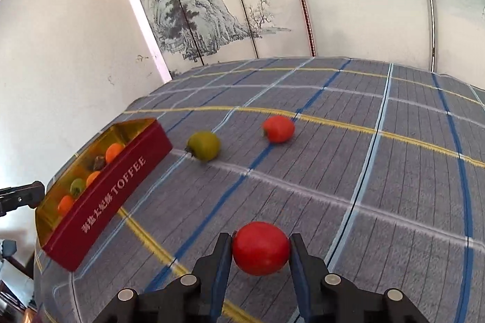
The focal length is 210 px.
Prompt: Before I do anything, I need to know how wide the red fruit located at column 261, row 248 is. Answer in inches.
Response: Edge to edge, the red fruit located at column 261, row 248 spans 1.2 inches.

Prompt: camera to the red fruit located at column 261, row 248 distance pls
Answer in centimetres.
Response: The red fruit located at column 261, row 248 sits 10.6 centimetres from the camera.

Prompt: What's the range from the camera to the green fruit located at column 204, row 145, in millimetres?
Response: Looking through the camera, the green fruit located at column 204, row 145 is about 224 millimetres away.

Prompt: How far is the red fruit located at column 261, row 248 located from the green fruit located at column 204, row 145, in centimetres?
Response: The actual distance between the red fruit located at column 261, row 248 and the green fruit located at column 204, row 145 is close to 15.2 centimetres.

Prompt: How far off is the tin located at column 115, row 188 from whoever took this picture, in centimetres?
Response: The distance from the camera to the tin located at column 115, row 188 is 21.5 centimetres.

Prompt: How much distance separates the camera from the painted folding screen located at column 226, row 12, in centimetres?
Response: From the lens, the painted folding screen located at column 226, row 12 is about 95.5 centimetres away.

